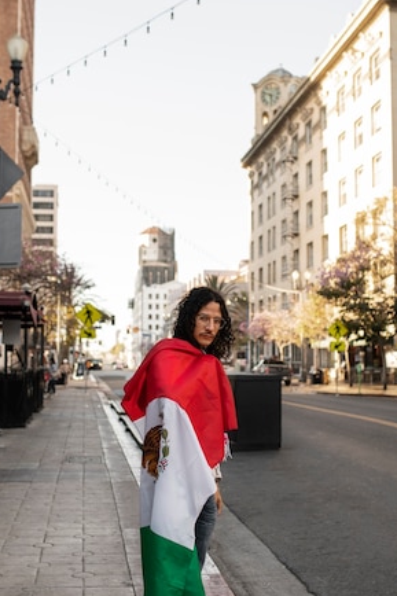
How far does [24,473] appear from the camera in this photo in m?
10.1

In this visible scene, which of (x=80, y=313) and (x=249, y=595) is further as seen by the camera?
(x=80, y=313)

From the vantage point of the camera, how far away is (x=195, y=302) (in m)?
3.89

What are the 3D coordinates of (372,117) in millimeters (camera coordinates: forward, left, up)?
(48561, -10145, 10502)

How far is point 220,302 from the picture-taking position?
13.0 ft

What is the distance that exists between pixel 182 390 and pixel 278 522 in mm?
4560

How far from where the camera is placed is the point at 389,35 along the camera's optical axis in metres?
46.4

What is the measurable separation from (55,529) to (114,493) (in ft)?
6.02

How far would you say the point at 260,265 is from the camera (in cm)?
7642

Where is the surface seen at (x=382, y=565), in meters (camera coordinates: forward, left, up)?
(6.07, -1.34, -1.95)

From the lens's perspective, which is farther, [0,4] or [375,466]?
[0,4]

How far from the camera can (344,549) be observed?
21.5ft

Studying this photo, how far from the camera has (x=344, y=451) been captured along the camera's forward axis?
13176 mm

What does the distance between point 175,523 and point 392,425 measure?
48.7 ft

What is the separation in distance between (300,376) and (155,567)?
176ft

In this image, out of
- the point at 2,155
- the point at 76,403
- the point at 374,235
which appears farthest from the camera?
the point at 374,235

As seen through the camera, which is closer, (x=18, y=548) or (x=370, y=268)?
(x=18, y=548)

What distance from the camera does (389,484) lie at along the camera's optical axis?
9764 millimetres

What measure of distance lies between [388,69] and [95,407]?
98.0 ft

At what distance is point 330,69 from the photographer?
183 feet

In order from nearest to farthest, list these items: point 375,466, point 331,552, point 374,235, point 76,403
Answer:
point 331,552, point 375,466, point 76,403, point 374,235

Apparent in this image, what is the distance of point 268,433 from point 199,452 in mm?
10096

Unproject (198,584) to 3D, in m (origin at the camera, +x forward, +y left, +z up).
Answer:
(3.49, 0.00, -1.21)
